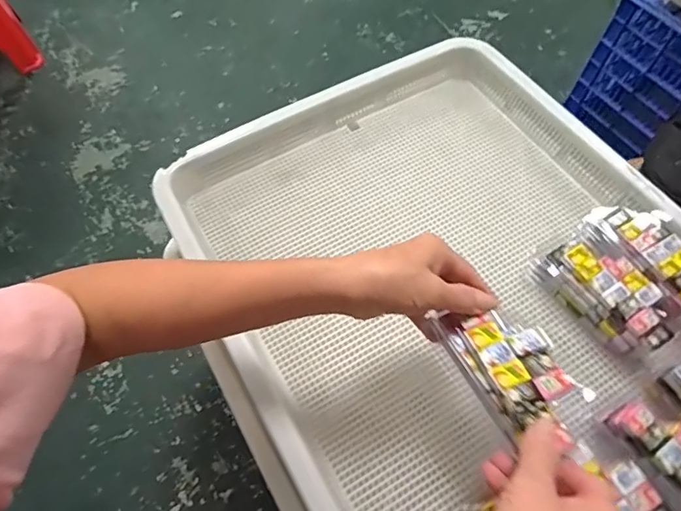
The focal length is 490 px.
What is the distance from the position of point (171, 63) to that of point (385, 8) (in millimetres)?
810

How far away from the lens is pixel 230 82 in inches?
65.73

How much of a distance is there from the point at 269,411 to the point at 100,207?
1.19 m

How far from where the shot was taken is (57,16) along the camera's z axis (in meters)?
1.88

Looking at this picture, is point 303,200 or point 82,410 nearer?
point 303,200

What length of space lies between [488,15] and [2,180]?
5.733 ft

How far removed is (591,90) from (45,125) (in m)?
1.70

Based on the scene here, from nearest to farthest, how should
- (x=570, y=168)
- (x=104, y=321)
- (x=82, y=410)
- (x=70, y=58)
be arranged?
(x=104, y=321)
(x=570, y=168)
(x=82, y=410)
(x=70, y=58)

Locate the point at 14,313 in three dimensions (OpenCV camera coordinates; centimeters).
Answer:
(-20.5, 3.7, 30.3)

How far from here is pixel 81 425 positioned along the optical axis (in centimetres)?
107.9

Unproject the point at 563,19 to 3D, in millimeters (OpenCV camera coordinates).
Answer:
(820, -871, 1851)

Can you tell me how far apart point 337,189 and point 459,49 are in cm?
25.4

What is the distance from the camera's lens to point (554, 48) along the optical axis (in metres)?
1.78

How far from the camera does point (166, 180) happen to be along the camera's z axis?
578mm

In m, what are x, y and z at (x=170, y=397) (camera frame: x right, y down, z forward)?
(-0.390, 0.326, 1.117)

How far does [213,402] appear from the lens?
43.80 inches

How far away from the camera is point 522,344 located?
1.235 ft

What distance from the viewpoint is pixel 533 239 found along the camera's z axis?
2.073 ft

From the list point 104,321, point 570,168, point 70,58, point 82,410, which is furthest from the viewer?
point 70,58

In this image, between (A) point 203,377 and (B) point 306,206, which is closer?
(B) point 306,206

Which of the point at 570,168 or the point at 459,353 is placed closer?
the point at 459,353

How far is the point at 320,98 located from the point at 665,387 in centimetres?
49.1

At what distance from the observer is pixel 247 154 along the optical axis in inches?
24.62
